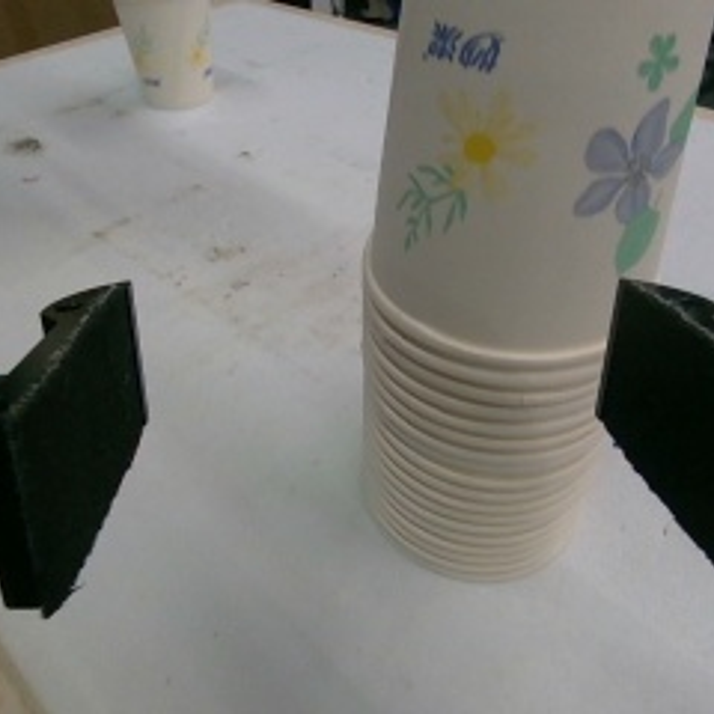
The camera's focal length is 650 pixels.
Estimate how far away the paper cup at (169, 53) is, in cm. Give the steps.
Physical size ≈ 5.5 cm
Endpoints: (131, 55), (209, 52)
Apparent size = sqrt((209 - 131)^2 + (55 - 52)^2) = 78 px
Depth = focal length * physical size / apparent size = 650 * 5.5 / 78 = 45.8 cm
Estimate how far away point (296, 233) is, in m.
0.347
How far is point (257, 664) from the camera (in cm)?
18.4
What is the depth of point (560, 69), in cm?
10.4
